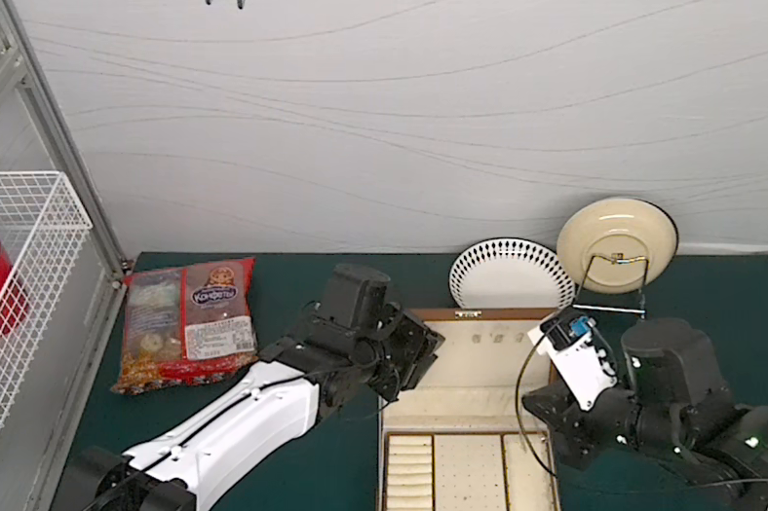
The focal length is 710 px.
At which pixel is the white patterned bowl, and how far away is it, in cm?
(490, 273), 120.3 cm
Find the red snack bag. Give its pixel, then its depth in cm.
(193, 322), 109.1 cm
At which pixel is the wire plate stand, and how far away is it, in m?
(576, 303), 1.133 m
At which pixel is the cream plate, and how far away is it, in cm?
(611, 246), 105.5 cm
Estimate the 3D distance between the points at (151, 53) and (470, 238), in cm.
55.6
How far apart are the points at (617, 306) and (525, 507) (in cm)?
41.7
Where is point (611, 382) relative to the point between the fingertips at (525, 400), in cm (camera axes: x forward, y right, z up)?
-7.0, 7.4, 2.6
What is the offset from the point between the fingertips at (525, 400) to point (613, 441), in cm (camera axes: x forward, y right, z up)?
-10.9, 6.6, -2.5
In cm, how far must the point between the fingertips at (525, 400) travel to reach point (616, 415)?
13.4
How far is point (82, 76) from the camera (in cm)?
99.7
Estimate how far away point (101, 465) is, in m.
0.485
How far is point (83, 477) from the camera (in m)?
0.479
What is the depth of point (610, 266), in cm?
107.8
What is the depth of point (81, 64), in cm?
97.9
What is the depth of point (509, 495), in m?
0.892
